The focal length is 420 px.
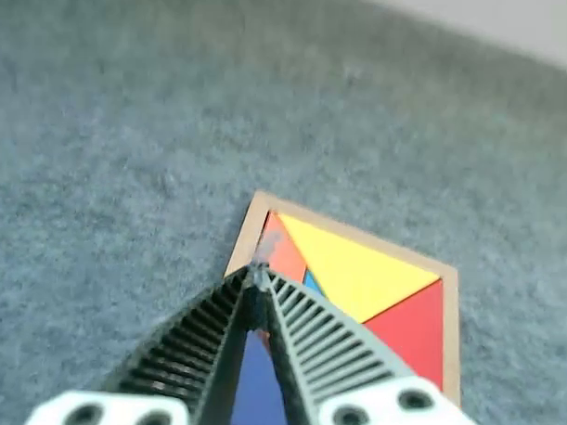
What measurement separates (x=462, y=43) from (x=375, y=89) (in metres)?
0.146

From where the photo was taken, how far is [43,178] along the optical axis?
201 mm

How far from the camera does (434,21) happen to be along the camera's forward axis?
40.6 centimetres

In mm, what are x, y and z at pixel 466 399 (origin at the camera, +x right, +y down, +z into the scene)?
(86, 88, 198)

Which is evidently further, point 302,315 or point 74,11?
point 74,11

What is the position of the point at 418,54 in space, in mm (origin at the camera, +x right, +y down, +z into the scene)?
(116, -136, 363)

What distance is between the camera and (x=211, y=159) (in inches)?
9.27

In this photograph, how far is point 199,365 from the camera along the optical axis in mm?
88

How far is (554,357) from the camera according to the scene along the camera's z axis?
0.738 feet

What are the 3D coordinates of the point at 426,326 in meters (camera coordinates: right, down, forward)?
(0.069, 0.055, 0.204)

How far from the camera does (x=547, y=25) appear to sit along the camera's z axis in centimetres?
40.9

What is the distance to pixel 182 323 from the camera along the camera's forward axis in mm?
100

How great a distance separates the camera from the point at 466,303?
0.230 m

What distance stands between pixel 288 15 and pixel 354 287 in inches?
9.33

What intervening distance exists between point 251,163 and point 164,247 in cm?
7.3

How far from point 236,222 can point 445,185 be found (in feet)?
0.485

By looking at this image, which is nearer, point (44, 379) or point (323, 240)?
point (44, 379)

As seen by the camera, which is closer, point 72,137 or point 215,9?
point 72,137

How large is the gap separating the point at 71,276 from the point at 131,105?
0.108 meters

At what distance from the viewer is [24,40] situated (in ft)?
0.808

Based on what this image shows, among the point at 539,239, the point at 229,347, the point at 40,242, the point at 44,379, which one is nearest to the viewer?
the point at 229,347

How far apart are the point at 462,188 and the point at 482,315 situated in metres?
0.090

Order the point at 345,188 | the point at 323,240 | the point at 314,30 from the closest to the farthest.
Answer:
the point at 323,240
the point at 345,188
the point at 314,30
